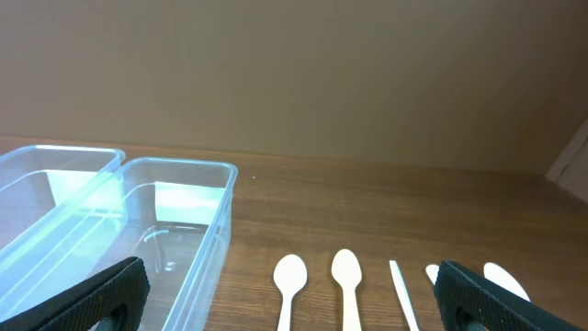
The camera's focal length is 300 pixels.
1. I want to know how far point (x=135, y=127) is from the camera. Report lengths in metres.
approx. 0.620 metres
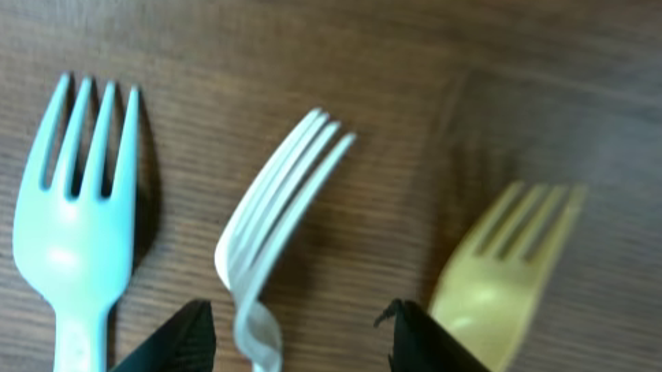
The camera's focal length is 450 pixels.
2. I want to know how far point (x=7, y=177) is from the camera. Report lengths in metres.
approx. 0.098 metres
